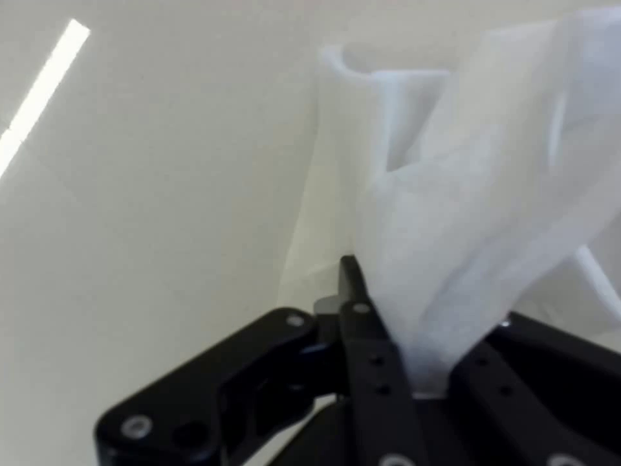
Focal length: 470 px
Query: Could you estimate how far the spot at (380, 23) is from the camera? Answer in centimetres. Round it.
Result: roughly 15 cm
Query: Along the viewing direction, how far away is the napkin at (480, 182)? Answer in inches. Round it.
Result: roughly 5 in
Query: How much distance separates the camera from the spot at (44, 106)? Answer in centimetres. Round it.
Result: roughly 18 cm
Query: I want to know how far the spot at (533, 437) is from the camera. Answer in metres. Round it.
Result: roughly 0.08 m
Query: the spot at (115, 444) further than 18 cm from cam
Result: no
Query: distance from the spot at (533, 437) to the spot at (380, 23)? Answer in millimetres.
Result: roughly 123 mm
